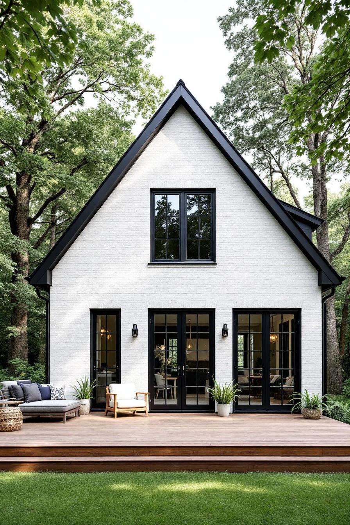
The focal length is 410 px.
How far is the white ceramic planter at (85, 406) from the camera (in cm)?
913.3
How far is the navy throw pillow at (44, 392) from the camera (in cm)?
890.6
